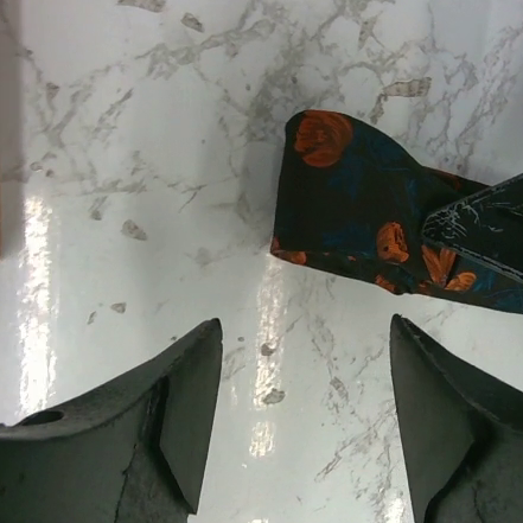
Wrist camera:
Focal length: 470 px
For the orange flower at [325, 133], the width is 0.8 in.
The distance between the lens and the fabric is 7.4 in.
